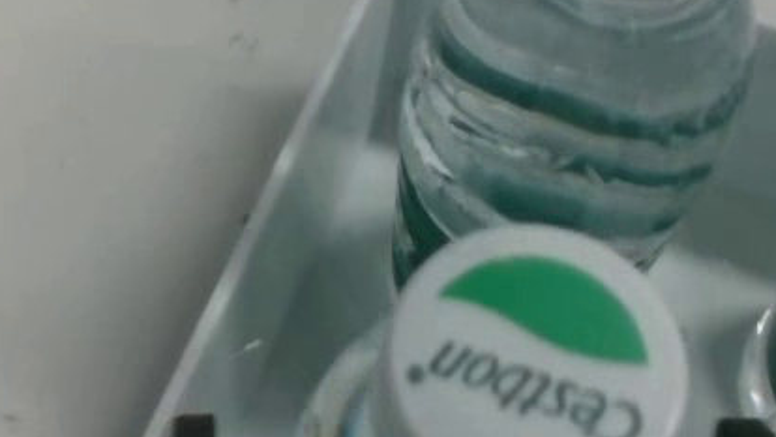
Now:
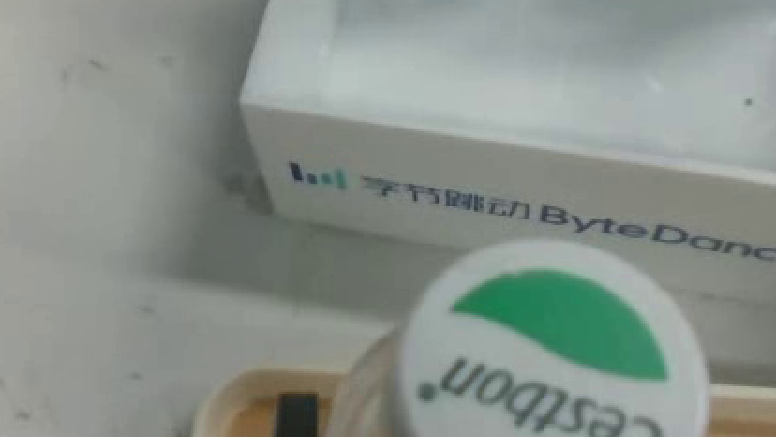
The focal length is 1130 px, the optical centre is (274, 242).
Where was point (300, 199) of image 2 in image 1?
out of view
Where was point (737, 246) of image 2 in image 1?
out of view
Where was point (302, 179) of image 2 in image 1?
out of view
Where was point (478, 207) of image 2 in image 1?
out of view
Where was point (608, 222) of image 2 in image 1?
out of view
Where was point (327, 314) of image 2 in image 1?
out of view
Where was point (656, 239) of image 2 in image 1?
out of view
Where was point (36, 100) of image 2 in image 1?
out of view
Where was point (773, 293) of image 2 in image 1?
out of view
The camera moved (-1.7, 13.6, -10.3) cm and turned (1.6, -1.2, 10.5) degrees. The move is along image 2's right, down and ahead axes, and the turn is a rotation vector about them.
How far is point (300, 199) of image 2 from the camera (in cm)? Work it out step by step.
Match in image 1: out of view, so can't triangulate
Estimated depth: about 36.4 cm
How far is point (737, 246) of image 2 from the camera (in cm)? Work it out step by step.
Match in image 1: out of view, so can't triangulate
Estimated depth: about 31.8 cm
